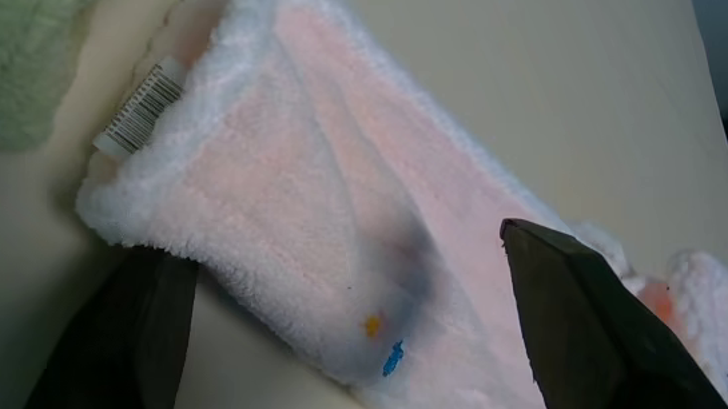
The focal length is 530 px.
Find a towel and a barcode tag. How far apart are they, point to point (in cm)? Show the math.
Towel: pixel (305, 170), depth ≈ 12.1 cm
Barcode tag: pixel (126, 135), depth ≈ 11.8 cm
Gap in the image plane ≈ 4.0 cm
Depth gap = 12.1 - 11.8 = 0.3 cm
Distance = sqrt(gap in the image plane^2 + depth gap^2) = sqrt(4.0^2 + 0.3^2) = 4.0 cm
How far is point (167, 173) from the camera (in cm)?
10.0
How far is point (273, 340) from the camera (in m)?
0.142
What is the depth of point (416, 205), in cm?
15.3
